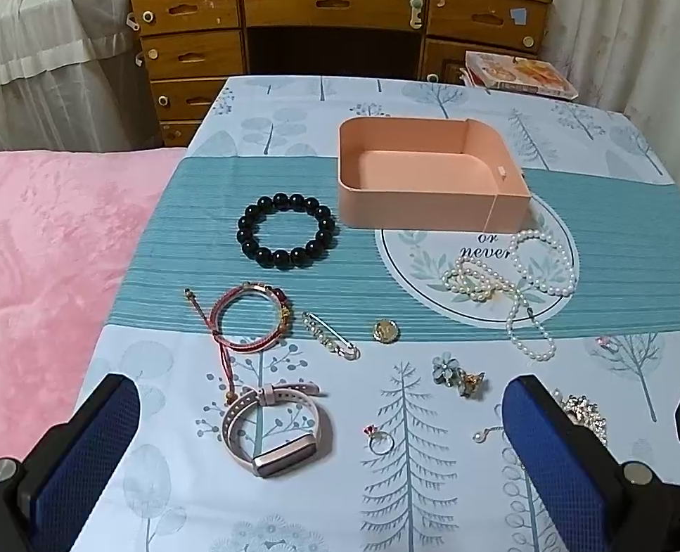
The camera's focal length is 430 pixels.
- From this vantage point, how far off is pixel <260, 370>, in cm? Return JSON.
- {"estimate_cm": 30.8}
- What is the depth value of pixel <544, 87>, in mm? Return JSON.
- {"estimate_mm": 834}
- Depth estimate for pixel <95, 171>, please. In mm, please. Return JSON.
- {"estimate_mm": 656}
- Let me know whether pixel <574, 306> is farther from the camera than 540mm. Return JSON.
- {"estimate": false}
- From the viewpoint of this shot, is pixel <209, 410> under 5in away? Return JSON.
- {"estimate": false}
